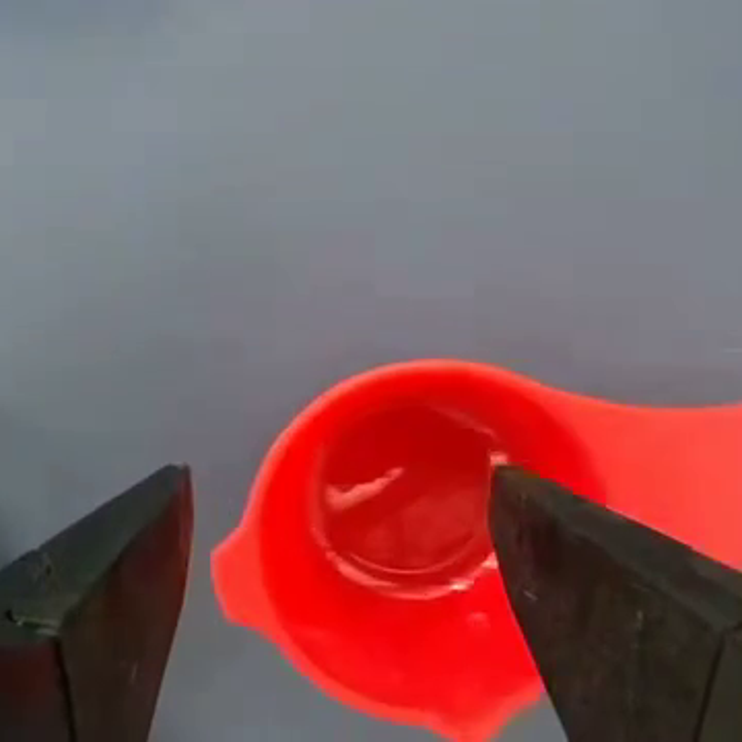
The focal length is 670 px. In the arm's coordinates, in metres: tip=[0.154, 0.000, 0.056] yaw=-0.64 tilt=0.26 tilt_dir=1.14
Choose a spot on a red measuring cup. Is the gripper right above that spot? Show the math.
Red measuring cup: pixel (411, 524)
Spot straight below the gripper: (336, 426)
Offset right in the image ≈ 0.020 m
Offset up in the image ≈ -0.027 m
Image right, in the arm's axes = (cos(yaw), sin(yaw)) = (cos(-0.64), sin(-0.64)) = (0.802, -0.597)
Image up, in the arm's axes = (-sin(yaw), cos(yaw)) = (0.597, 0.802)
Move = offset right · image right + offset up · image up = 0.020 · (0.802, -0.597) + (-0.027) · (0.597, 0.802) = (0.000, -0.034) m
Goal = tip + move = (0.154, 0.000) + (0.000, -0.034) = (0.154, -0.034) m
Length of the move = √(0.000² + (-0.034)²) = 0.034 m
Lined up (within 0.02 m)? 0.034 ≥ 0.02, so no
